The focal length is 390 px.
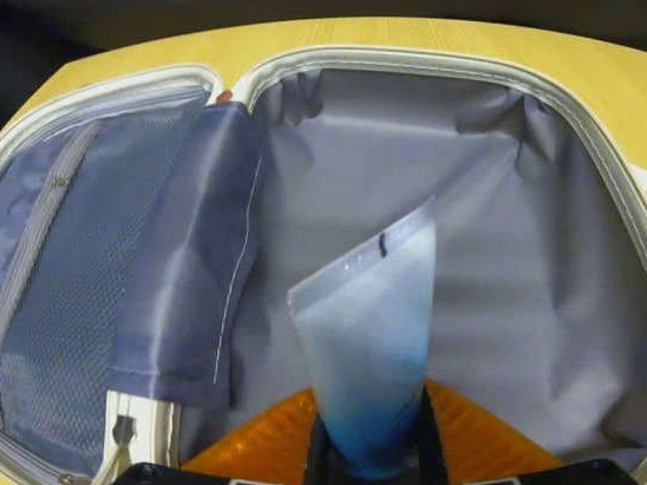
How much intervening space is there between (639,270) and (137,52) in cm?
57.1

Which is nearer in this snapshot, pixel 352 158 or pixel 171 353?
pixel 171 353

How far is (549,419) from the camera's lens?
0.137m

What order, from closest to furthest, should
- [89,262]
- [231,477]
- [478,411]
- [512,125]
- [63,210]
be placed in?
[231,477] → [478,411] → [89,262] → [63,210] → [512,125]

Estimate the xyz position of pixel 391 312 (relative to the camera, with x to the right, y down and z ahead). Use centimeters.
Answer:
(1.5, 1.9, 8.5)

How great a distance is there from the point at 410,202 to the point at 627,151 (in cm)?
21.6

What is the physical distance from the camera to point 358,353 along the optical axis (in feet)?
0.289

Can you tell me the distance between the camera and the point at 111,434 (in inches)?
3.60

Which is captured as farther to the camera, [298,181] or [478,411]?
[298,181]

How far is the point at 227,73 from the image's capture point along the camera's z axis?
1.101 feet

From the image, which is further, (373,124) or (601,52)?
(601,52)

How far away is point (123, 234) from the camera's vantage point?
171mm

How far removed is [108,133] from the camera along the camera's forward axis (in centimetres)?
22.2

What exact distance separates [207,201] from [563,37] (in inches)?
19.61

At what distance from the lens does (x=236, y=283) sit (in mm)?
155

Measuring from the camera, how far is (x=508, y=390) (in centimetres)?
15.2

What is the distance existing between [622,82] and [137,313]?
0.503 meters

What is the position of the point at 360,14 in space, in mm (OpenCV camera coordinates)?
(35, -319, 382)

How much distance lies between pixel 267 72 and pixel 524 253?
198 mm

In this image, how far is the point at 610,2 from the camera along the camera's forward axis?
0.280 m

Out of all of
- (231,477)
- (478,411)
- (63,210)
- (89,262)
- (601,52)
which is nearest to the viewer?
(231,477)

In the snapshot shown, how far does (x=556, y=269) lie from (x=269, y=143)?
0.622 ft

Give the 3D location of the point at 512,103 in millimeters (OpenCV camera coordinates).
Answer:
(121, -103, 205)
